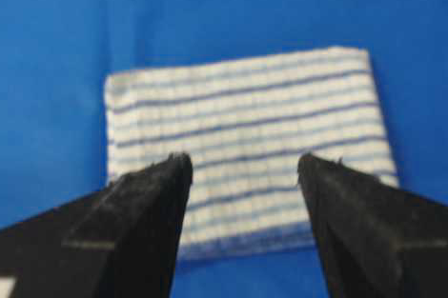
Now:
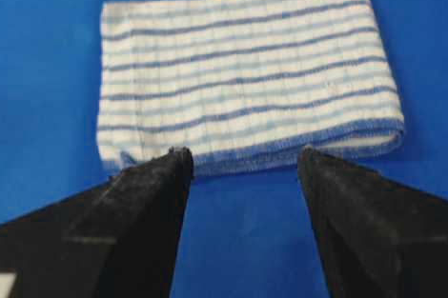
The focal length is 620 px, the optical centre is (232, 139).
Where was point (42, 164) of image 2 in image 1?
hidden
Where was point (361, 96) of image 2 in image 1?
hidden
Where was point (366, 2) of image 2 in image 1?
[367, 71]
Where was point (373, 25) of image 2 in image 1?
[373, 99]
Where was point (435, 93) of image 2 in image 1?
[430, 170]
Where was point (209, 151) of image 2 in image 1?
[216, 236]
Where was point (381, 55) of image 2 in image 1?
[381, 134]
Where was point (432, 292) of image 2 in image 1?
on the gripper
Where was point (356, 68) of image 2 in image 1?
[357, 147]
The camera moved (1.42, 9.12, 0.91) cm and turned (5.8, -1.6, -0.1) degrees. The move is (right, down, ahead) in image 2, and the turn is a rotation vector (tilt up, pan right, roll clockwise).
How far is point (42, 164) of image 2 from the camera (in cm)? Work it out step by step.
Same point in image 1: hidden, so can't triangulate
Depth by eye ~ 37.6 cm
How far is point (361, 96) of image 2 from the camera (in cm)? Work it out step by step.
Same point in image 1: hidden, so can't triangulate
Depth by eye ~ 37.5 cm
